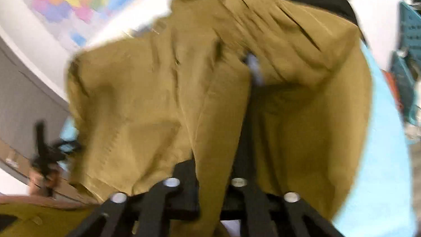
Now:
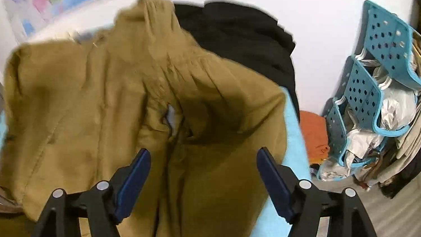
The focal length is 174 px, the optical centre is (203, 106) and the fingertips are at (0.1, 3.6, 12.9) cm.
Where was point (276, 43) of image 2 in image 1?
out of view
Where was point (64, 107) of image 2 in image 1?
[135, 92]
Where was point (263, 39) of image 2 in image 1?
out of view
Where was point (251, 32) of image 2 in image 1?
out of view
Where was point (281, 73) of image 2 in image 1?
[346, 16]
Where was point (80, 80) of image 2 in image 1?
[149, 66]
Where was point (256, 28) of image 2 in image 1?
out of view
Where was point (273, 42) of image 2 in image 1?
out of view
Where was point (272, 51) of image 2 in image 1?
out of view
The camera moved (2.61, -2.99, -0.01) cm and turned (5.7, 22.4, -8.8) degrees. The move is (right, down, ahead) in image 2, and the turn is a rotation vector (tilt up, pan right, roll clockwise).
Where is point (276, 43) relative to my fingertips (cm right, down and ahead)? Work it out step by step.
Same point in image 1: out of view, so can't triangulate
Depth ≈ 27.3 cm
Right of the camera ≈ 12.7 cm
Down from the camera ≈ -11.0 cm
Offset = (right, down, depth) - fingertips = (12.7, -11.0, 27.3) - (0.1, 3.6, 12.9) = (12.6, -14.6, 14.4) cm
If I closed now, would that point be between the fingertips? no
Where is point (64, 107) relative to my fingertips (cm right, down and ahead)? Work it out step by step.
Same point in image 1: (135, 92)
Lens distortion: too large to triangulate
Depth ≈ 23.3 cm
Right of the camera ≈ -24.5 cm
Down from the camera ≈ 0.2 cm
Offset = (right, down, depth) - fingertips = (-24.5, 0.2, 23.3) - (0.1, 3.6, 12.9) = (-24.6, -3.4, 10.4) cm
If I closed now, would that point be between the fingertips? no
